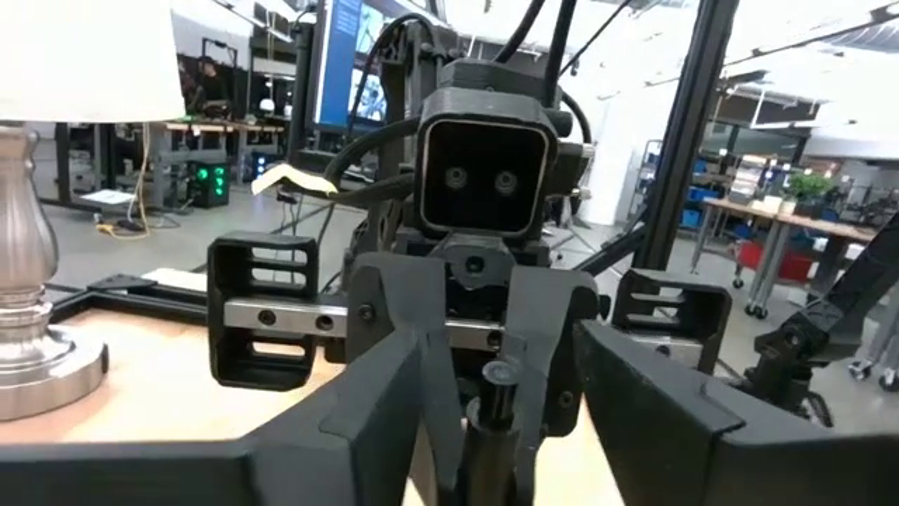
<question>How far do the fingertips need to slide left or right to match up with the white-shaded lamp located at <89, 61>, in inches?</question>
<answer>Left: 10.8 in</answer>
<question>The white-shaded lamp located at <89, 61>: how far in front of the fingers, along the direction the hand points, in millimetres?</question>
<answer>~258 mm</answer>
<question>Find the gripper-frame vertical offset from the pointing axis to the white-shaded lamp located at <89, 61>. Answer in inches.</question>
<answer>Up: 3.1 in</answer>
